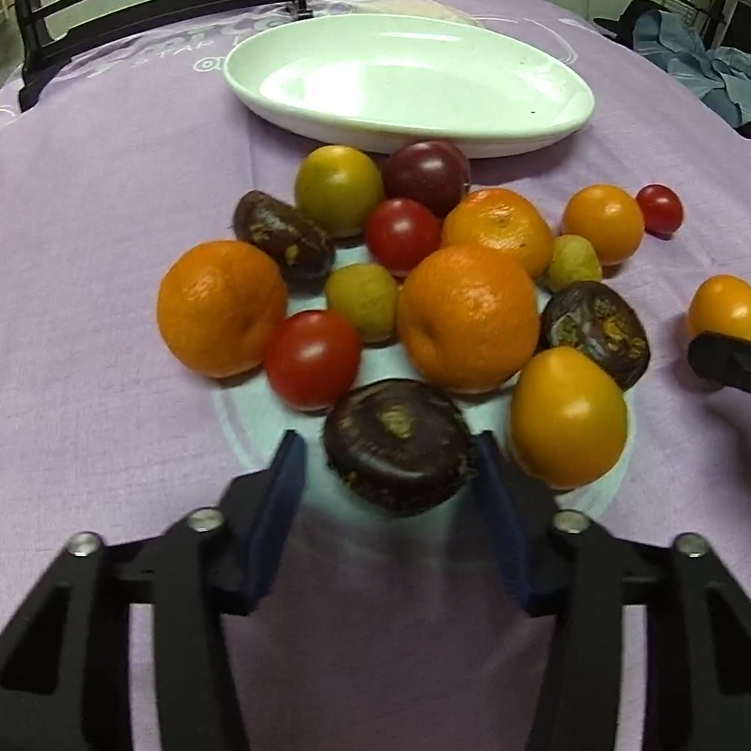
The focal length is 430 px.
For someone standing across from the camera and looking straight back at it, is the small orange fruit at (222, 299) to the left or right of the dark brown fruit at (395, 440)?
right
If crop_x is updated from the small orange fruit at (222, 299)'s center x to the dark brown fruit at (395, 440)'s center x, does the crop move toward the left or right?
right
